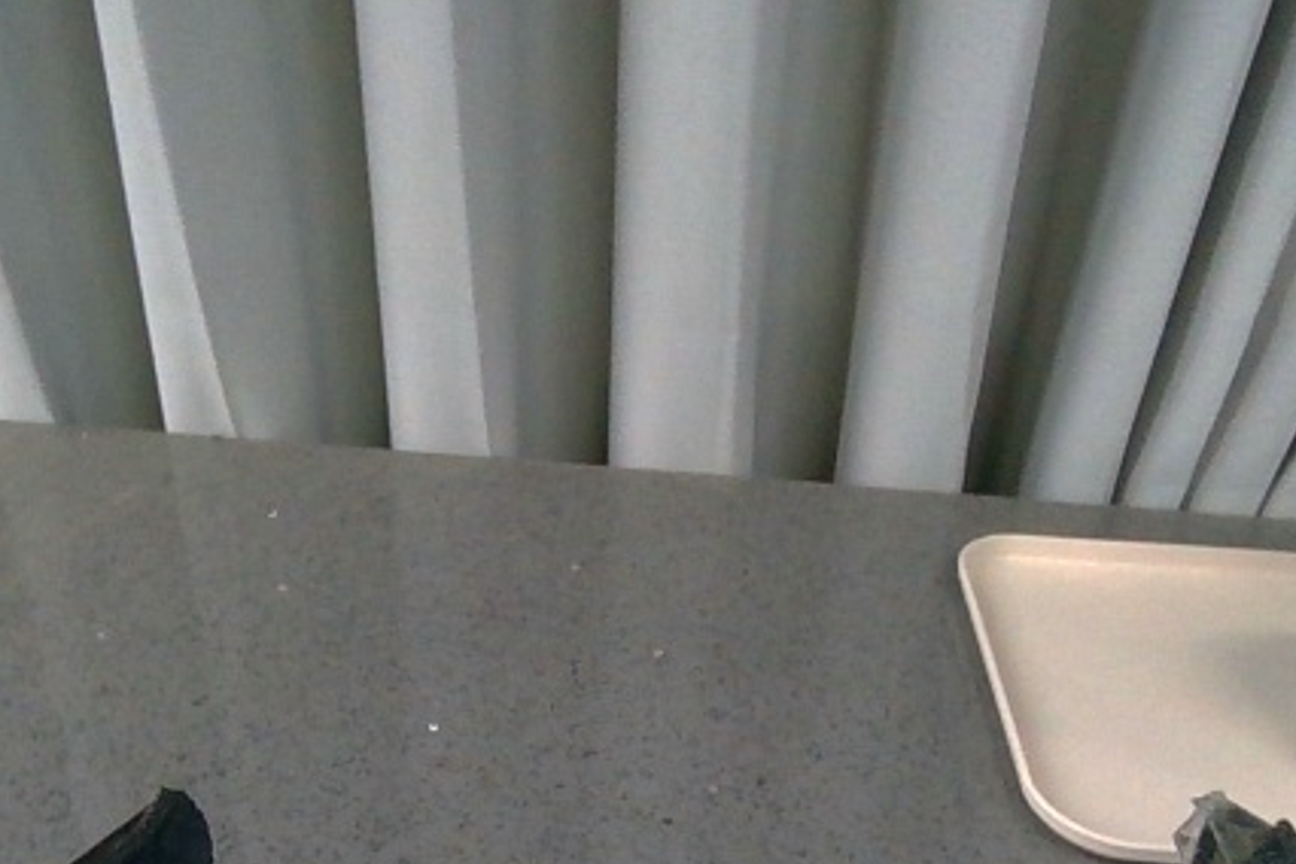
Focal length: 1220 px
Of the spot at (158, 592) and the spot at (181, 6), the spot at (181, 6) is higher.
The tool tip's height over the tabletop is 233 mm.
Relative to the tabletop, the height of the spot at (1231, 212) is 163 mm.
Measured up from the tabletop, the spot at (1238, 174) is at 180 mm.
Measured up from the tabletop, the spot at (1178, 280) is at 128 mm.
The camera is 305 mm above the tabletop.
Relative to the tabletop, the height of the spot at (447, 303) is 94 mm.
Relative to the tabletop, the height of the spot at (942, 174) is 173 mm.
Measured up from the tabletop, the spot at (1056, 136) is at 187 mm.
